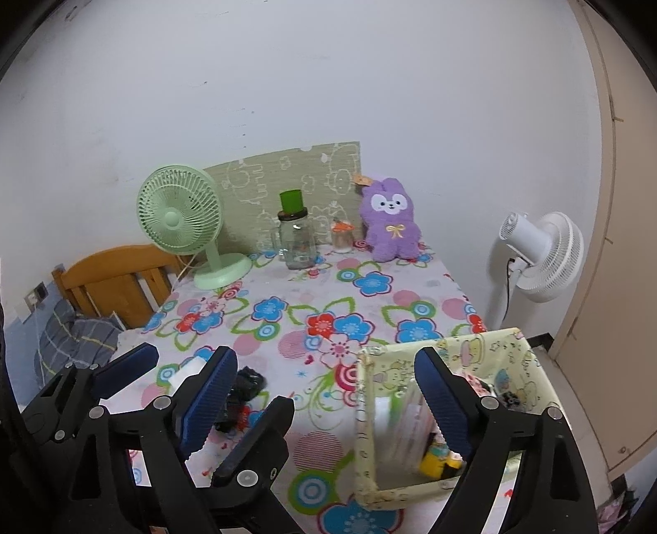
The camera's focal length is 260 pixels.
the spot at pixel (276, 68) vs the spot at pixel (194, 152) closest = The spot at pixel (276, 68)
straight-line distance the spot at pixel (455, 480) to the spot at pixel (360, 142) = 0.699 m
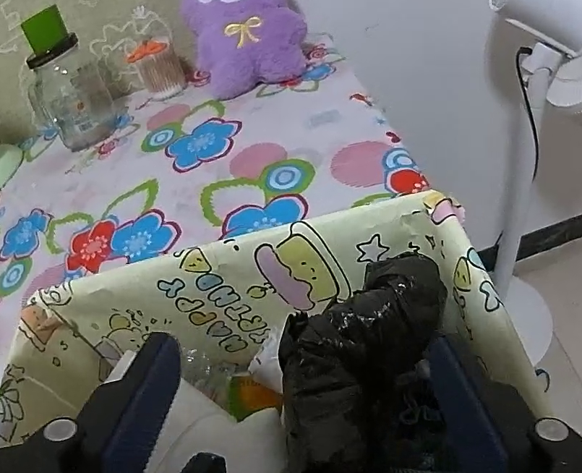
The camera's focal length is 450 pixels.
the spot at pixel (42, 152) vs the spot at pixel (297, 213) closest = The spot at pixel (297, 213)
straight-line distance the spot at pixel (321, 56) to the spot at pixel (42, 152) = 0.425 m
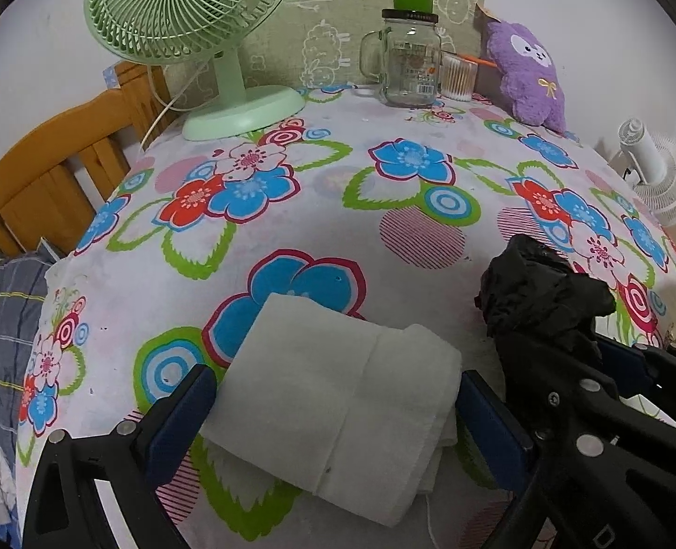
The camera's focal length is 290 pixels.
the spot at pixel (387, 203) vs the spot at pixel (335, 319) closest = The spot at pixel (335, 319)
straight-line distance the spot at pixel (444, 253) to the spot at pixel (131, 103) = 0.524 m
